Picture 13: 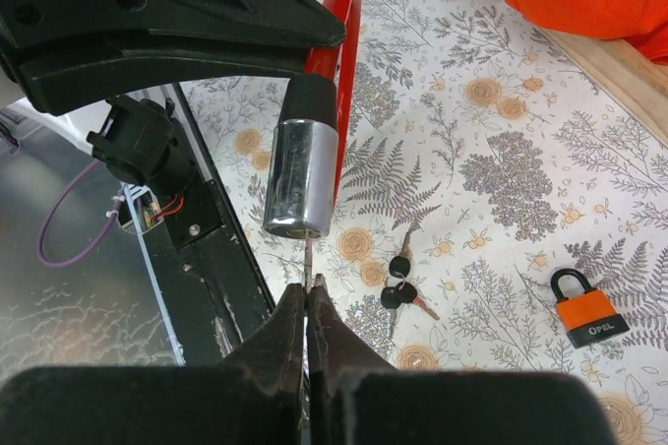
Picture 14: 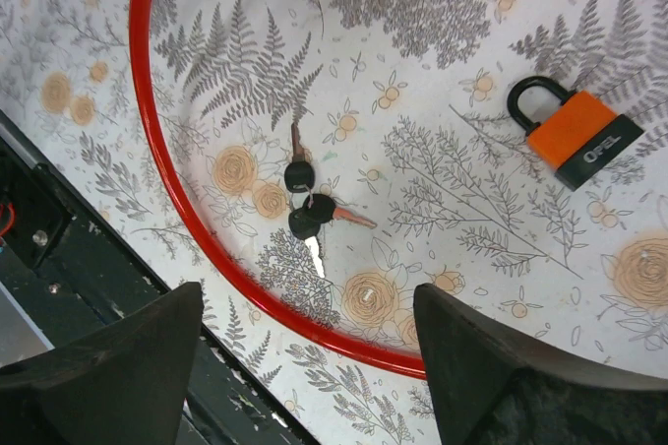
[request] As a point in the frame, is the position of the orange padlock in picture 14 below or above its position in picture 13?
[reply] above
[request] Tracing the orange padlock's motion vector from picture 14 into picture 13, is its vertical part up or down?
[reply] down
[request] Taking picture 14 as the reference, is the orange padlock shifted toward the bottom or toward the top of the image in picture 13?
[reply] toward the bottom
